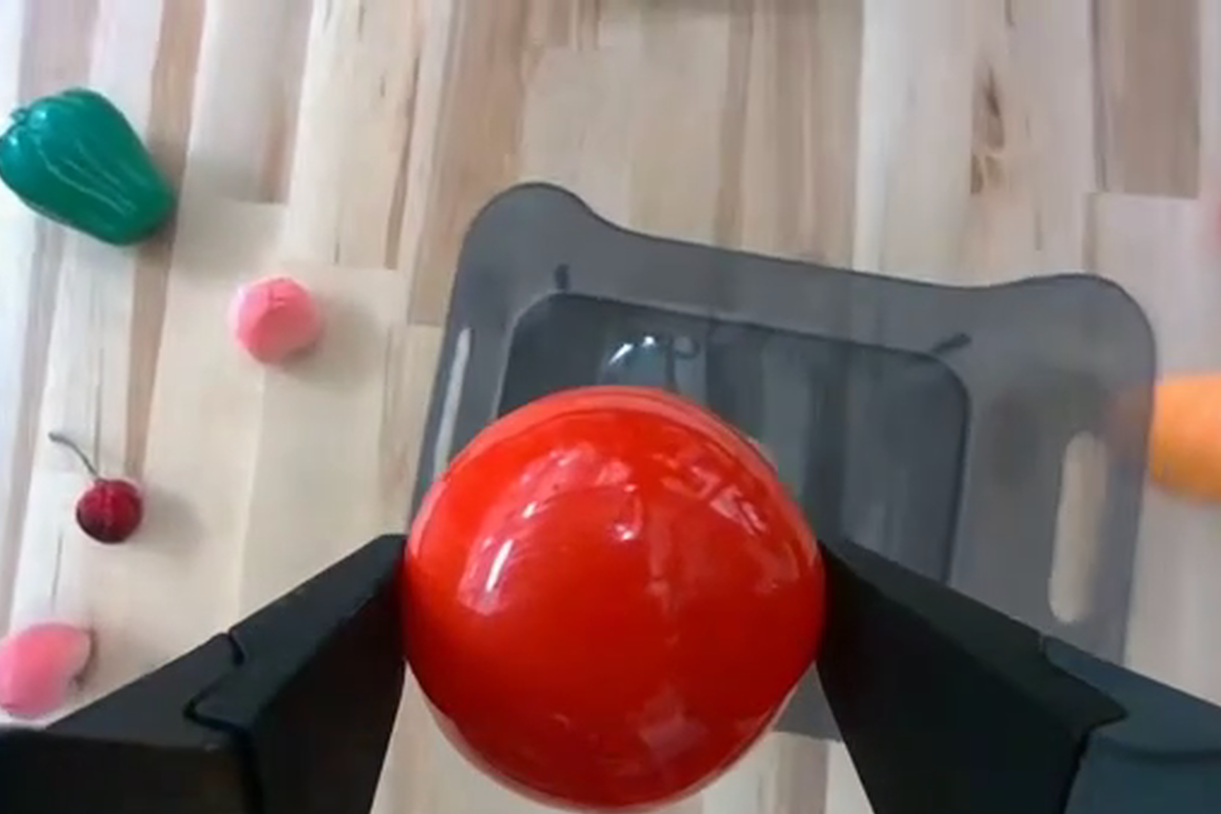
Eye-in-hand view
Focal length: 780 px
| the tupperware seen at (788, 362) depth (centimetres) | 29.9 |
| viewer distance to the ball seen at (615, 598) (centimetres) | 8.7 |
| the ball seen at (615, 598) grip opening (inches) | 2.1 |
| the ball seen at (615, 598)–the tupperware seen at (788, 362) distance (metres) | 0.232 |
